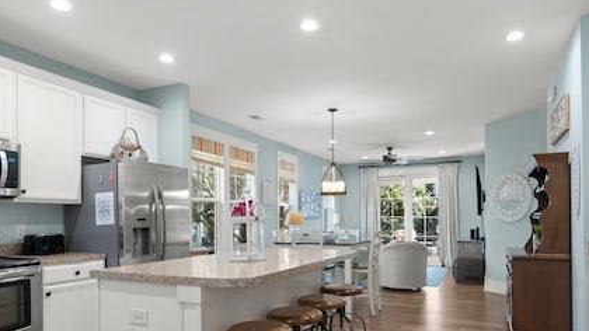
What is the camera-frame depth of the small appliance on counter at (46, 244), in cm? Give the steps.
Edges: (22, 245), (64, 243)
Real size across the view ≈ 37.1 cm
Size in pixels = √((64 - 22)² + (245 - 243)²) = 42 px
Focal length ≈ 420 px
Depth = focal length × real size / size in pixels = 420 × 37.1 / 42 = 371.0 cm
